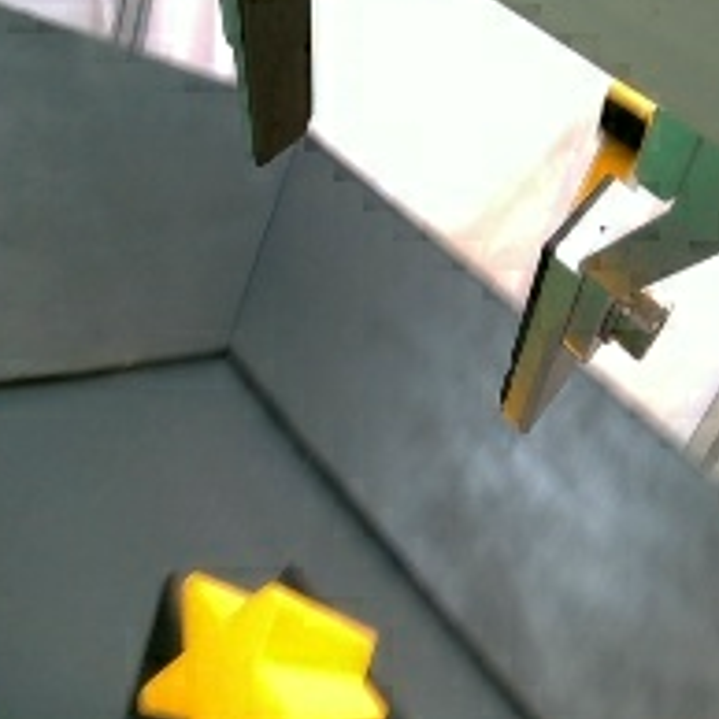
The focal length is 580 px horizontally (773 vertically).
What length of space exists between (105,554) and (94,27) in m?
0.871

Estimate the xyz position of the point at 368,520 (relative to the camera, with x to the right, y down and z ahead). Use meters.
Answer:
(0.007, 0.098, 0.470)

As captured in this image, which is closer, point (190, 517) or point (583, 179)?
point (190, 517)

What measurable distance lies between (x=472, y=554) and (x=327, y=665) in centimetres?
21.3

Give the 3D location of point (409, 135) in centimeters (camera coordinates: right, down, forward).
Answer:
(6.0, -20.2, 70.0)

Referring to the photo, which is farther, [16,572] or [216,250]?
[216,250]

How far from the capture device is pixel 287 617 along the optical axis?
0.679ft

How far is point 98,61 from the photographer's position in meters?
0.470

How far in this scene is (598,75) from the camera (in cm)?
55.6

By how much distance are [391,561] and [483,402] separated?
12.9 centimetres

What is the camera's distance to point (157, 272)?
0.497m

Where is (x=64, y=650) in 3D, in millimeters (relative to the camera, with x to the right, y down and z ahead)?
(-152, 112, 294)

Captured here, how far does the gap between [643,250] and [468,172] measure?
0.564 meters

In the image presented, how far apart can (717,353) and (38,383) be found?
1.864ft

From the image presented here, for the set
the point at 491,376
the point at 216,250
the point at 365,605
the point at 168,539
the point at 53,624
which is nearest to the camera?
the point at 53,624

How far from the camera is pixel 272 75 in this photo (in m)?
0.141

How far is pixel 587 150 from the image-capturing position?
56.2 centimetres

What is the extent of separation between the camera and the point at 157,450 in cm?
42.7

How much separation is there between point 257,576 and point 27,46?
1.109 feet

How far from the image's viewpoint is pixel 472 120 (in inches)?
25.35

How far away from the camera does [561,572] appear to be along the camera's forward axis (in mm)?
435

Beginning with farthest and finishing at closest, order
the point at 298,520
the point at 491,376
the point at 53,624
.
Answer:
the point at 491,376 > the point at 298,520 > the point at 53,624

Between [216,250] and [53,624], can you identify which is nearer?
[53,624]
